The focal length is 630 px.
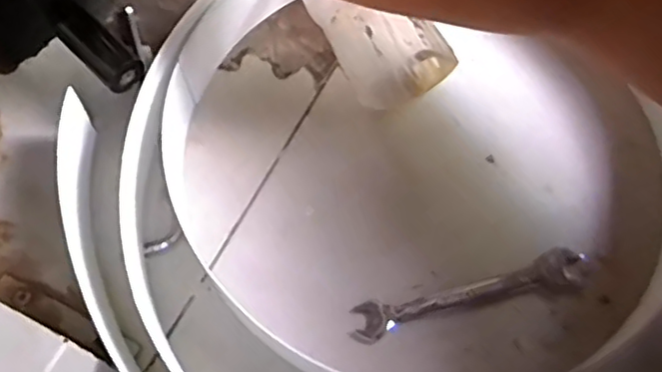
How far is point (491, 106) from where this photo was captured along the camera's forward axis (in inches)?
16.05

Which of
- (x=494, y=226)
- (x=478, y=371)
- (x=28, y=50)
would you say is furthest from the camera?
(x=28, y=50)

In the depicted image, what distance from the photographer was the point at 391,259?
0.365 metres

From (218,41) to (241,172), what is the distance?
0.282ft

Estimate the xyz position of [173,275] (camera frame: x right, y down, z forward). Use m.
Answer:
(-0.089, 0.051, 0.360)

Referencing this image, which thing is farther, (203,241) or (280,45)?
(280,45)

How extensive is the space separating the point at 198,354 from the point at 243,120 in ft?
0.481

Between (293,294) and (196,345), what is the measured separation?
5.9cm

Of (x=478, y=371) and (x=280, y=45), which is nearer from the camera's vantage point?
(x=478, y=371)

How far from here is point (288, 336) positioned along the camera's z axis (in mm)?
343

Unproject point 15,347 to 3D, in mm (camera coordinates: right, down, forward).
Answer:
(-129, 66, 262)

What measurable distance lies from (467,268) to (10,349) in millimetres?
232

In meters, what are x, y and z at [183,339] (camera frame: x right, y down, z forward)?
(-0.080, 0.083, 0.346)

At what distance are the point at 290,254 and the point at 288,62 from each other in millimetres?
135

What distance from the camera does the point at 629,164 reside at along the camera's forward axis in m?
0.385

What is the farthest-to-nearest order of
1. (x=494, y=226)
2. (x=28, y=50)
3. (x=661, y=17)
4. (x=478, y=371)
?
1. (x=28, y=50)
2. (x=494, y=226)
3. (x=478, y=371)
4. (x=661, y=17)

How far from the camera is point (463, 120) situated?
0.405 metres

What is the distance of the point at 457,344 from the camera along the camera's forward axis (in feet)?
1.124

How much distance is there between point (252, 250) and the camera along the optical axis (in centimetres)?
36.6

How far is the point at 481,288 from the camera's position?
35.3 cm

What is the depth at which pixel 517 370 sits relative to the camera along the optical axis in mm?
337

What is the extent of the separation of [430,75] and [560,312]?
0.167 m

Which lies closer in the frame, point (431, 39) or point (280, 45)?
point (431, 39)
